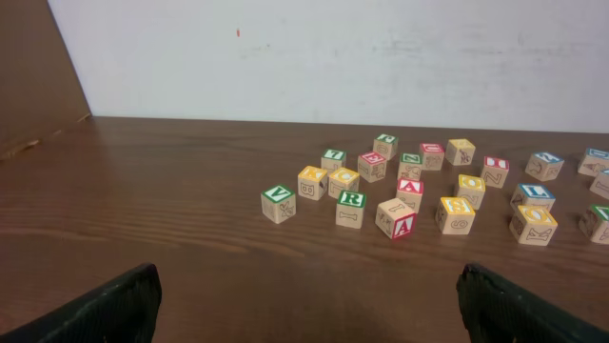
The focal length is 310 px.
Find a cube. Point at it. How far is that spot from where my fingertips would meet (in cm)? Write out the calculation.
Where the fingertips would meet: pixel (303, 281), depth: about 9.5 cm
Cube: pixel (534, 225), depth: about 32.0 cm
Forward = object depth - fingertip depth = 32.0 - 9.5 = 22.5 cm
Right of the fingertips: about 23.8 cm
Down from the fingertips: about 2.2 cm
Distance = sqrt(forward^2 + right^2 + down^2) = sqrt(22.5^2 + 23.8^2 + 2.2^2) = 32.8 cm
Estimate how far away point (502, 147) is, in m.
0.525
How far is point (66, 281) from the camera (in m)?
0.297
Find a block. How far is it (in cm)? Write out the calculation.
Pixel: (278, 196)
Edge pixels: (263, 211), (294, 195)
Size in pixels = sqrt((294 - 263)^2 + (211 - 195)^2) = 35 px
Actual size: about 4.3 cm
Distance from the camera = focal length * actual size / size in pixels = 310 * 4.3 / 35 = 38.1 cm
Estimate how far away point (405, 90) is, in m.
0.576
